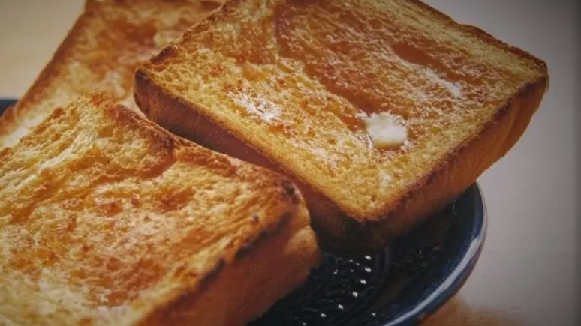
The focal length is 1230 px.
- Give me the width of the pat of melted butter, please.
- 15 mm
